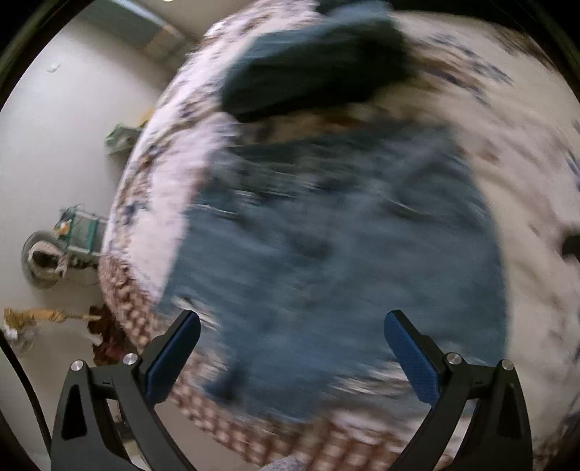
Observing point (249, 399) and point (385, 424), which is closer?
point (385, 424)

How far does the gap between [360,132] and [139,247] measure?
1.654 ft

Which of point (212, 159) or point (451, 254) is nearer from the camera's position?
point (451, 254)

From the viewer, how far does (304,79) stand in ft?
0.80

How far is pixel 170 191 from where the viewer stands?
1.367 ft

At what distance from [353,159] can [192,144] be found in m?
0.37

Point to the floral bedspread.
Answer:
(526, 152)

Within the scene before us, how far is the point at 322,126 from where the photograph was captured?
0.27m

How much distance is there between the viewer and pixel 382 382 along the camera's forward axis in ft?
0.57

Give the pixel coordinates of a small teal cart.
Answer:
(80, 232)

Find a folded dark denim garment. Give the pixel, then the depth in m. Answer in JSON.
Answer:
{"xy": [312, 62], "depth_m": 0.215}

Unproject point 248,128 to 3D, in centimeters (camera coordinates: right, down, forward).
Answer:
(-7.7, -20.5, 34.3)

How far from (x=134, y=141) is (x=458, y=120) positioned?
1847 millimetres

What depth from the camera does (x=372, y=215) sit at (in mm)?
212

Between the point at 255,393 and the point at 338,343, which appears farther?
the point at 255,393

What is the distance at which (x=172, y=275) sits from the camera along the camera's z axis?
34.1 cm

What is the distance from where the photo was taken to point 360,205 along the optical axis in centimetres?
22.0

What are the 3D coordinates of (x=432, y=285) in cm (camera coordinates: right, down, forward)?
(12.7, 3.6, 17.1)

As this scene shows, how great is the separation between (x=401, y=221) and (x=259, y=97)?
0.27 metres

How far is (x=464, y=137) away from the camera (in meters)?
0.18
